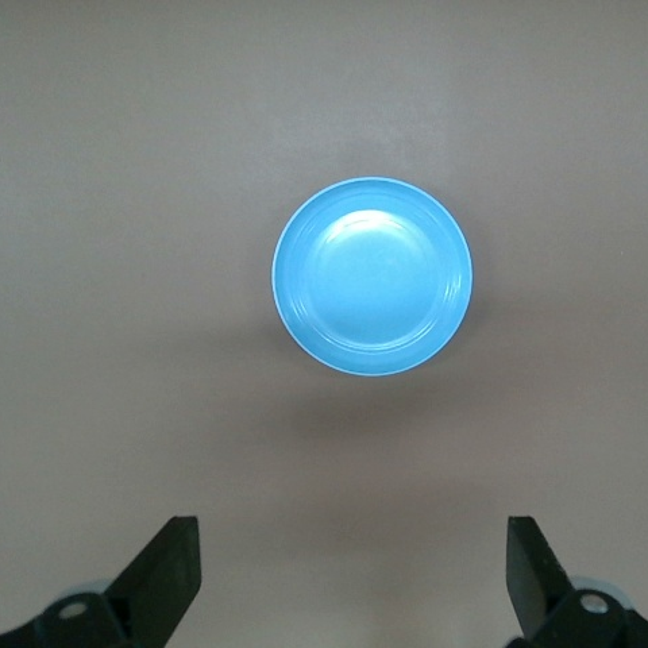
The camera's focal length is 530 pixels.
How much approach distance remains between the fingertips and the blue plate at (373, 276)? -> That'd be 38.0 centimeters.
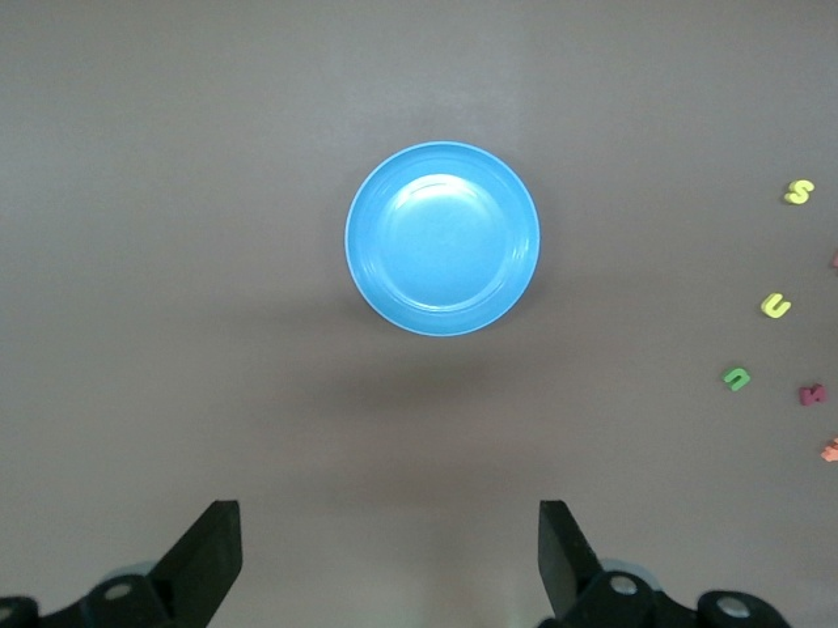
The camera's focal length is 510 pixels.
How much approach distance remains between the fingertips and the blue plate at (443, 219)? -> That'd be 37.7 centimeters.
